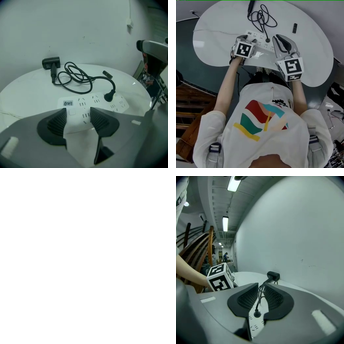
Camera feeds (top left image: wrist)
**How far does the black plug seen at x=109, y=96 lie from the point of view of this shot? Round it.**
Maybe 15 centimeters.

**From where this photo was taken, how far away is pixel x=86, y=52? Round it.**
About 36 centimeters from the camera.

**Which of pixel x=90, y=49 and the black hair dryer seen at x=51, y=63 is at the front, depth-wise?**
Going with the black hair dryer seen at x=51, y=63.

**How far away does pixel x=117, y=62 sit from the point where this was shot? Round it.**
54 centimeters from the camera.

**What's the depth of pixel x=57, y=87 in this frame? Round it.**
Its depth is about 19 centimeters.

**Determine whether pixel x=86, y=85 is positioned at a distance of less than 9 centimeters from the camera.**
no

